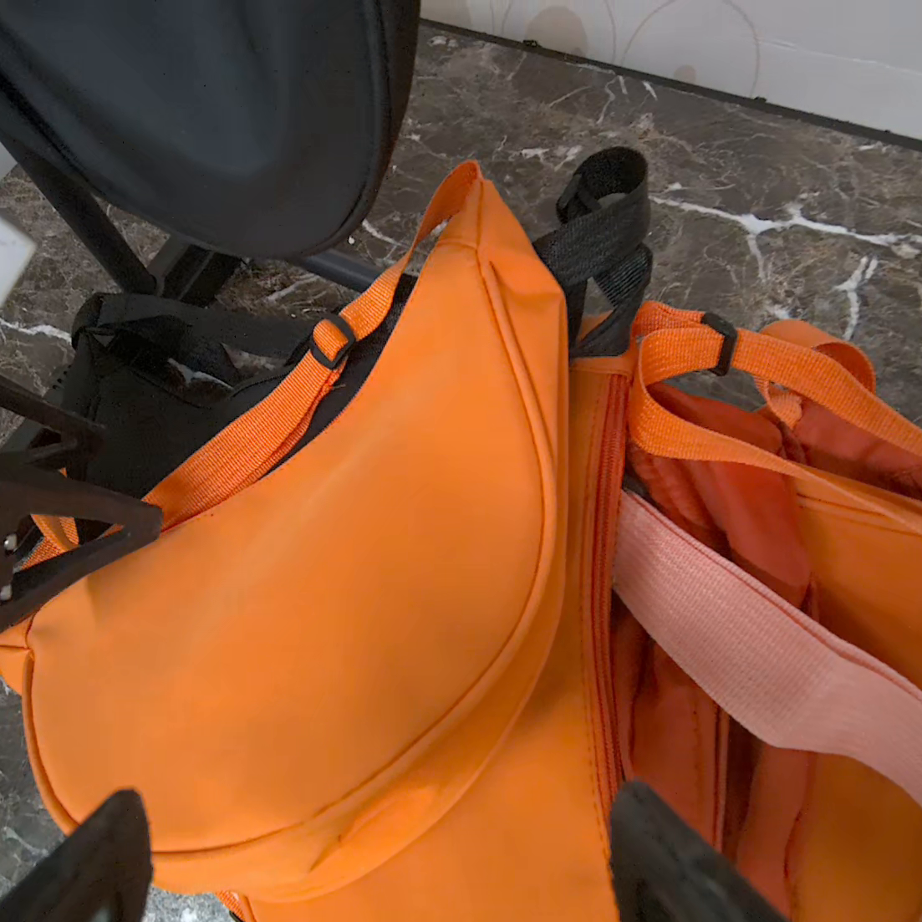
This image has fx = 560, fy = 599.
how wide is the black bag strap @ (595, 248), more than 0.094 m? -> No
wondering how long the black bag strap @ (595, 248) is -> 0.086 m
